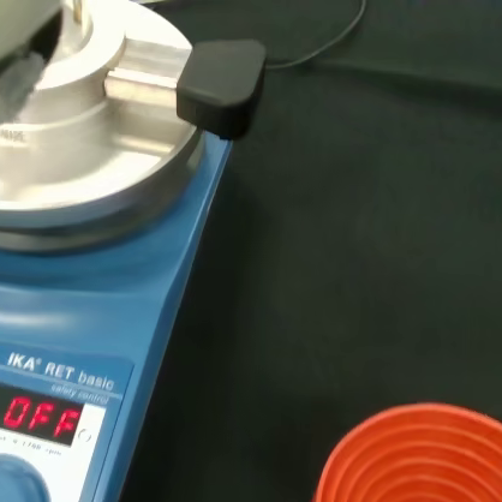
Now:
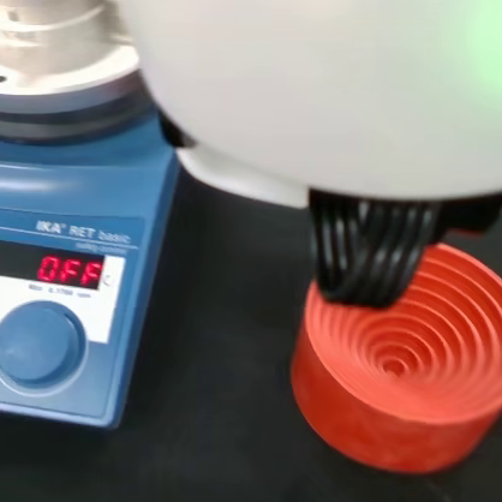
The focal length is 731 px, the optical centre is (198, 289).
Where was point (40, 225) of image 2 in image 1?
[12, 358]
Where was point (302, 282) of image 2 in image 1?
[320, 425]
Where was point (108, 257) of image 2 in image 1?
[86, 406]
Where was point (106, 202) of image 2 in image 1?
[91, 336]
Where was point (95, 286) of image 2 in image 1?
[68, 441]
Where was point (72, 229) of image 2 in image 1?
[48, 367]
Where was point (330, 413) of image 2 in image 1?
out of view
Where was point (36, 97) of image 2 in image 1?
[18, 212]
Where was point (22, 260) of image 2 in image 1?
out of view
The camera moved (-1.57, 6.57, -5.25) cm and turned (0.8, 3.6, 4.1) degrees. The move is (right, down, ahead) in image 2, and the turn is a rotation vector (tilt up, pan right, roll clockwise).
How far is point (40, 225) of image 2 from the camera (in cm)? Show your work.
Match in image 1: (12, 358)
Lens distortion: small
With the camera's turn undone = (12, 358) rotated by (-0.8, -3.6, -4.1) degrees = (-32, 385)
Shift in y = 385 - 225 = 160 px
Pixels from centre = 385 - 289 = 96 px
Depth = (focal length * move down - pixels from centre * move ahead) / shift = (731 * 6.57 - 96 * (-5.25)) / 160 = (4802.67 - (-504)) / 160 = 5306.67 / 160 = 33.2 cm
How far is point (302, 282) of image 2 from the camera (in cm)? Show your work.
Match in image 1: (320, 425)
Lens distortion: small
With the camera's turn undone = (320, 425) rotated by (-0.8, -3.6, -4.1) degrees = (283, 427)
Shift in y = 427 - 282 = 145 px
Pixels from centre = 427 - 289 = 138 px
Depth = (focal length * move down - pixels from centre * move ahead) / shift = (731 * 6.57 - 138 * (-5.25)) / 145 = (4802.67 - (-724.5)) / 145 = 5527.17 / 145 = 38.1 cm
